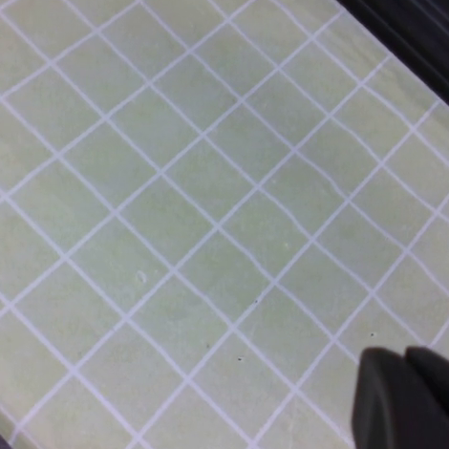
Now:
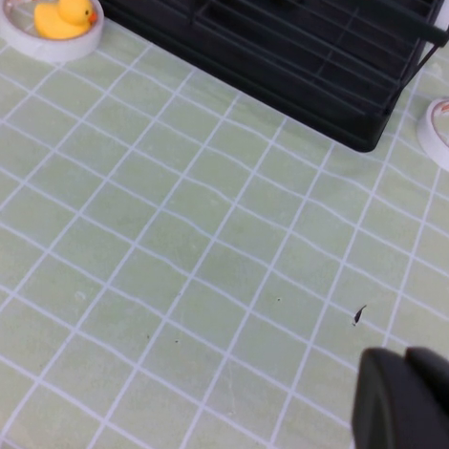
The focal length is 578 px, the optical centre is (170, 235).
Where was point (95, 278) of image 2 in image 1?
[162, 259]
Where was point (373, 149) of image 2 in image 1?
out of view
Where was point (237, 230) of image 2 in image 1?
[343, 235]
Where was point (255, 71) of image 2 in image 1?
[419, 32]
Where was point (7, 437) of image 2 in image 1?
[25, 428]
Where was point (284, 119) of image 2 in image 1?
[435, 102]
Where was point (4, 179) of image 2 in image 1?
[84, 108]
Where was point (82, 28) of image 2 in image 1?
out of view
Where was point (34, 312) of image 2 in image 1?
[85, 286]
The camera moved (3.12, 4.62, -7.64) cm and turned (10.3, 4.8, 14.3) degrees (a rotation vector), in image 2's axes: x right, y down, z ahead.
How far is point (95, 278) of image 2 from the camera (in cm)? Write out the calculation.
Same point in image 1: (162, 259)
Lens distortion: small
With the camera's turn undone = (162, 259) rotated by (-10.3, -4.8, -14.3) degrees = (133, 372)
Shift in y = 372 - 278 = 94 px
Pixels from centre = 372 - 235 = 137 px
Depth = (focal length * move down - pixels from centre * move ahead) / shift = (578 * 4.62 - 137 * (-7.64)) / 94 = (2670.36 - (-1046.68)) / 94 = 3717.04 / 94 = 39.5 cm
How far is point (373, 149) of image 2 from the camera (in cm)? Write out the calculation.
Same point in image 1: out of view, so can't triangulate
Estimated depth ≈ 52.1 cm
